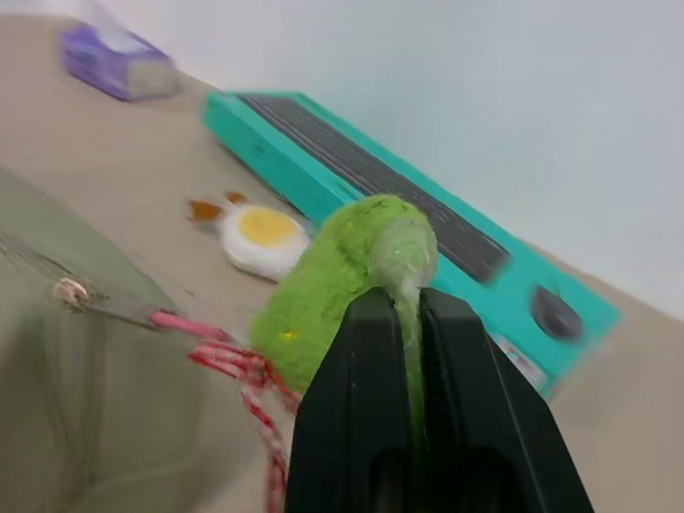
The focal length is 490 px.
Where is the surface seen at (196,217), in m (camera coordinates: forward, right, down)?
(0.440, -0.130, -0.035)

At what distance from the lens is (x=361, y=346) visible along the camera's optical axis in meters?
0.071

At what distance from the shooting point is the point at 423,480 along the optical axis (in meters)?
0.071

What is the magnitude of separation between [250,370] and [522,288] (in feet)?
0.989

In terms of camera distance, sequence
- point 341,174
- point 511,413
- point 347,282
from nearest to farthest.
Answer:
point 511,413
point 347,282
point 341,174

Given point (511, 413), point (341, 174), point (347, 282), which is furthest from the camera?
point (341, 174)

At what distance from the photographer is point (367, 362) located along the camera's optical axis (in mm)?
69

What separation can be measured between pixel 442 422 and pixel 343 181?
39.9 centimetres

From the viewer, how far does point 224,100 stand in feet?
1.761

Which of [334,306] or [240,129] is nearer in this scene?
[334,306]

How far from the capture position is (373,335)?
7.3cm

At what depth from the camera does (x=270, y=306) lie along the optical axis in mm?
126

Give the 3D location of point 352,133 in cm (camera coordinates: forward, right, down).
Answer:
(56.7, 1.2, -14.3)

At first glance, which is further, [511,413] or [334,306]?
[334,306]

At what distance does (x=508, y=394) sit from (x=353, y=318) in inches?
1.00

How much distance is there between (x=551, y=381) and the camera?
1.038ft

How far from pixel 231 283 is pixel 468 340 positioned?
32.2cm

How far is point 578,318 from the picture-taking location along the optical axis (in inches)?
14.92

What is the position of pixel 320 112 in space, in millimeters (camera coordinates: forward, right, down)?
(591, -26, -175)

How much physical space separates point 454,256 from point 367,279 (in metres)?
0.297

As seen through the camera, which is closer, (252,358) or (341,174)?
(252,358)

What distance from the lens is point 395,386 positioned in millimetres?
65
